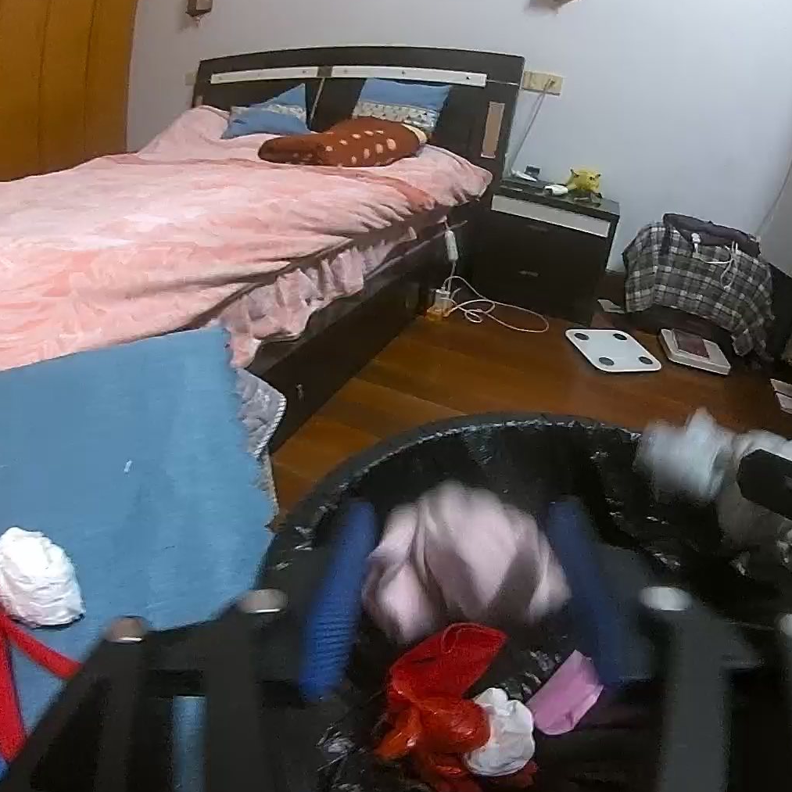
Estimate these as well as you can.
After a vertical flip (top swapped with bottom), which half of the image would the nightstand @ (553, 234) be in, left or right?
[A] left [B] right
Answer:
[B]
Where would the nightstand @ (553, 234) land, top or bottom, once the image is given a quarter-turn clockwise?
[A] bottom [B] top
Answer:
[A]
